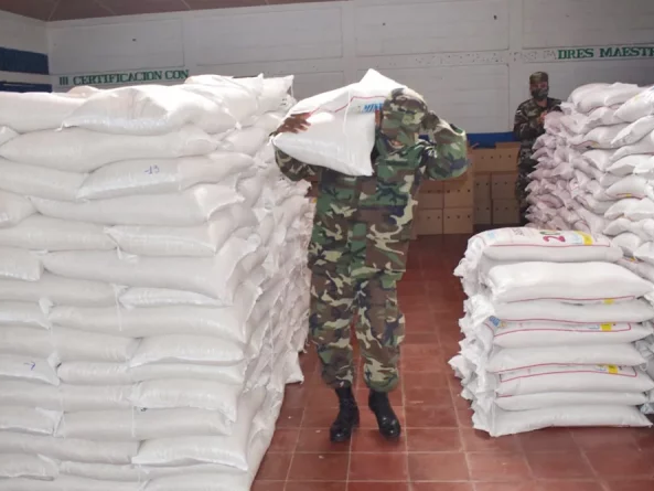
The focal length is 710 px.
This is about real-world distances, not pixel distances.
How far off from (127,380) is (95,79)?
6.86 meters

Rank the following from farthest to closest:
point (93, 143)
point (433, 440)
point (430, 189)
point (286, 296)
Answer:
point (430, 189) → point (286, 296) → point (433, 440) → point (93, 143)

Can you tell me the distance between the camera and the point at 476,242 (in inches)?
139

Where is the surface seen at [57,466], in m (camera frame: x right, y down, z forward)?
(-1.00, 0.82, 2.61)

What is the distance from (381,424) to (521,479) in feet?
2.10

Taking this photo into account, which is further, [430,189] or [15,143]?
[430,189]

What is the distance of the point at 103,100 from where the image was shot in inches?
92.5

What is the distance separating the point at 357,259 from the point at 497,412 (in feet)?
3.02

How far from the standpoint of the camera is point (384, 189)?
2921 millimetres

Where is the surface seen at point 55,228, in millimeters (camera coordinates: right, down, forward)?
(-948, -58, 2453)

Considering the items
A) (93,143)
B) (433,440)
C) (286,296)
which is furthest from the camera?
(286,296)

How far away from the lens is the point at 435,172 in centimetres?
290

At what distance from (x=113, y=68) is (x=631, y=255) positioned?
679cm

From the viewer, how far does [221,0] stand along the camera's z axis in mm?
7711

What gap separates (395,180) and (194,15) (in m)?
6.17

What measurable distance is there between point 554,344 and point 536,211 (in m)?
2.99

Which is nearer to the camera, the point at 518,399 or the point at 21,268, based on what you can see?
the point at 21,268

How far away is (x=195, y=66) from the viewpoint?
8384 millimetres

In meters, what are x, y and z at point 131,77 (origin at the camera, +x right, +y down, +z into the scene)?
(-2.36, -2.03, 8.52)

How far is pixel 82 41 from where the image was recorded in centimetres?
843

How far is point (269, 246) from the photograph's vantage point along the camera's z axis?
3.27 meters

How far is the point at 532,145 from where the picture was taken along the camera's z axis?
6.29 meters

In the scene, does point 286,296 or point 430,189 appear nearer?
point 286,296
